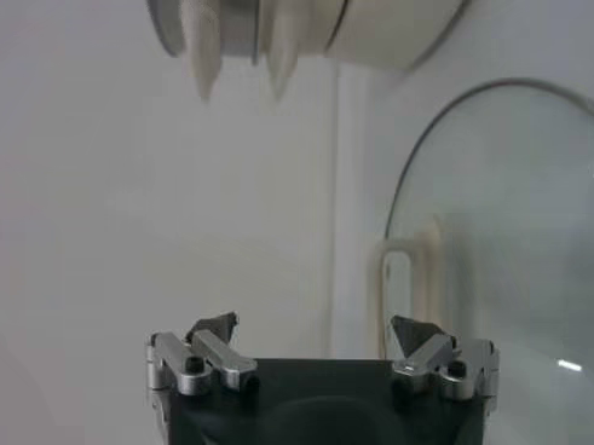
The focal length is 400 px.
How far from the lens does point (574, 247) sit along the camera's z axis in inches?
7.84

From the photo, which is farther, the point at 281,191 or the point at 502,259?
the point at 281,191

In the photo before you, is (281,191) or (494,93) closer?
(494,93)

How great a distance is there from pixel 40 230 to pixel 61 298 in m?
0.104

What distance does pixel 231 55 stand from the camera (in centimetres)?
30.2

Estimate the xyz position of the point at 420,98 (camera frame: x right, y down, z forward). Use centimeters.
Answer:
(10.9, -11.0, 35.1)

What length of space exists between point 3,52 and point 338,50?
1.788 feet

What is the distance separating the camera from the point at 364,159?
1.623ft

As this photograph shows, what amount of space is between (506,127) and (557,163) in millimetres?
46

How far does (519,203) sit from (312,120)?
0.432 metres

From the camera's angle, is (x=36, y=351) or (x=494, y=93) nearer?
(x=494, y=93)

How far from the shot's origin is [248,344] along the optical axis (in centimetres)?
61.9

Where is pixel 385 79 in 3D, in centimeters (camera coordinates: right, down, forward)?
(9.5, -15.3, 42.5)

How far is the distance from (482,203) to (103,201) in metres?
0.526

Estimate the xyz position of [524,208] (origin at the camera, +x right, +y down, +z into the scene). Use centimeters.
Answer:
(13.4, -0.8, 23.1)

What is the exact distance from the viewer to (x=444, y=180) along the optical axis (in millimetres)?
314

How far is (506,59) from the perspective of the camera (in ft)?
0.802

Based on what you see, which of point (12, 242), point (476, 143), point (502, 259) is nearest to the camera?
point (502, 259)

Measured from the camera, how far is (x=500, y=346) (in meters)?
0.250

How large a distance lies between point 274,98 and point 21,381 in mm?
566

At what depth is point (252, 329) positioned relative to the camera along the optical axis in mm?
620

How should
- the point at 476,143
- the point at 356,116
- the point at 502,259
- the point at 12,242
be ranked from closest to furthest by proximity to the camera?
the point at 502,259, the point at 476,143, the point at 356,116, the point at 12,242

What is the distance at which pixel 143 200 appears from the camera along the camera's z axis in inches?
23.57
